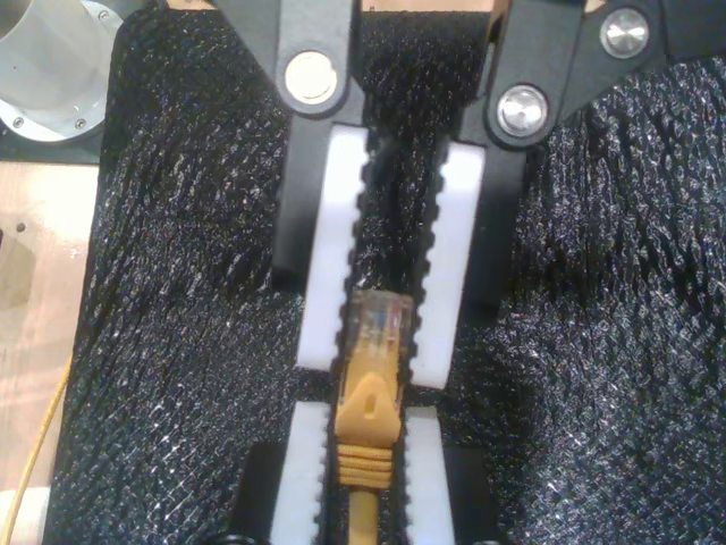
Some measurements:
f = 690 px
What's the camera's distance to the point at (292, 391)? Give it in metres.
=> 0.418 metres.
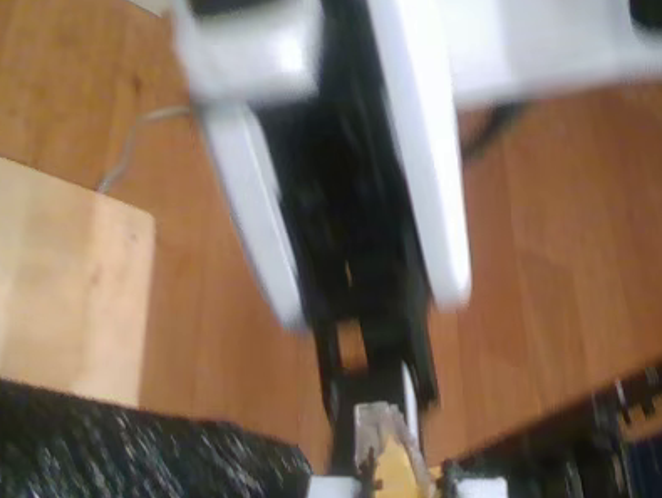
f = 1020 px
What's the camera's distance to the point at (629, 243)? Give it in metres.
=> 3.064 metres.
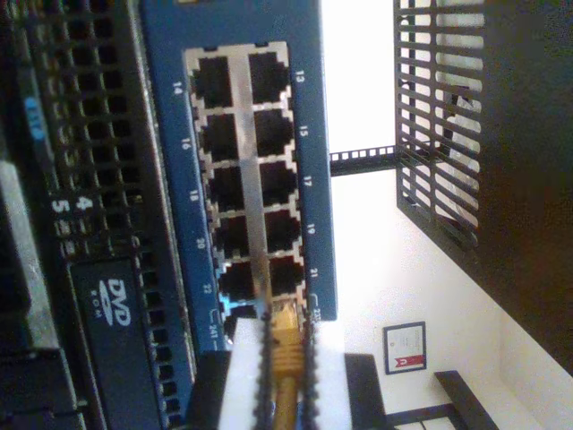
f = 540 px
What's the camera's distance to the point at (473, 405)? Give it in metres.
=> 3.796 metres.
